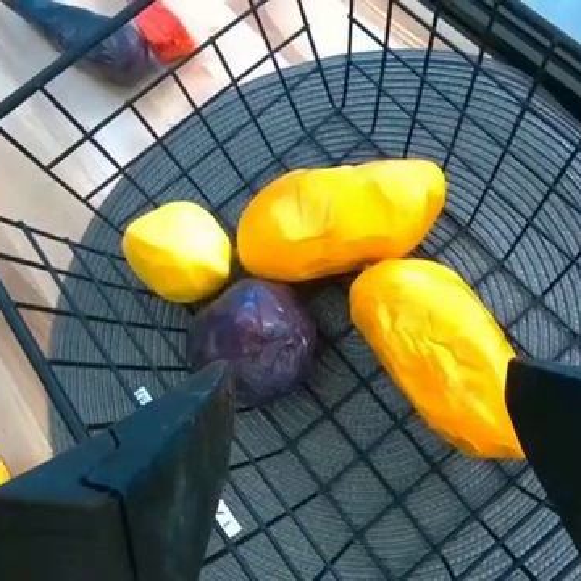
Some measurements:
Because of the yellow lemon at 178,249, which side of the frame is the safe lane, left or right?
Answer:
right
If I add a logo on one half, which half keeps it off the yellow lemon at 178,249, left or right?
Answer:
right
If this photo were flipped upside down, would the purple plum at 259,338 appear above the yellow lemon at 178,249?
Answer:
yes
